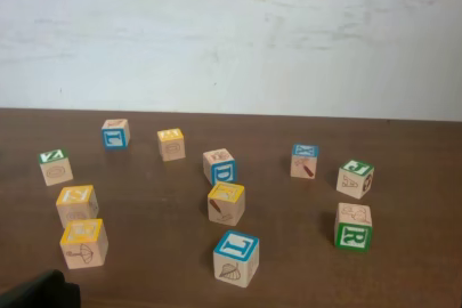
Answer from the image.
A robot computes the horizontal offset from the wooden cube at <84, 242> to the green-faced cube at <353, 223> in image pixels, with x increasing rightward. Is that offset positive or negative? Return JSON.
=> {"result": "positive"}
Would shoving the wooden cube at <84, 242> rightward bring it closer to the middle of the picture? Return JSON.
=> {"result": "yes"}
